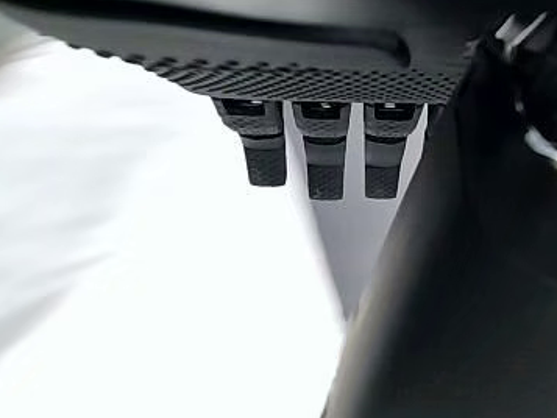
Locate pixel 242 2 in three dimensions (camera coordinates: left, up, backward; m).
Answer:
(0.004, 0.023, -0.053)

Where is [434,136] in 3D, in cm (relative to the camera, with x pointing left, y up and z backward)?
(-2.2, 1.0, -6.3)

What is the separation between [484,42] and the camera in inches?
2.31

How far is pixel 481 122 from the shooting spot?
5.4cm

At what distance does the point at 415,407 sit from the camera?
0.065 meters

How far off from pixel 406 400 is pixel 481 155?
3.6cm

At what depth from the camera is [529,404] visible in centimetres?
5.7

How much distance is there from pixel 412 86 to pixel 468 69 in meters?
0.019

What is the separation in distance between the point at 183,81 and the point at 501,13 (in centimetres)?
5.9

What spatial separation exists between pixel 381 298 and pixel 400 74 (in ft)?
0.118

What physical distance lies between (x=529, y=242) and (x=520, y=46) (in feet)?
0.083

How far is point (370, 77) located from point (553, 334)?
50 mm

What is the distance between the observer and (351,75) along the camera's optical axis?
0.258 ft

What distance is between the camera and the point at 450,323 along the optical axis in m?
0.058

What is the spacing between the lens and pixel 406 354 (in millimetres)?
64

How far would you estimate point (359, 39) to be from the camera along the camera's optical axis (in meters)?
0.059

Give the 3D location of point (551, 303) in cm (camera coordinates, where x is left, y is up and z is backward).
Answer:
(-3.1, -1.1, -5.0)

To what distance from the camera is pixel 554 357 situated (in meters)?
0.053
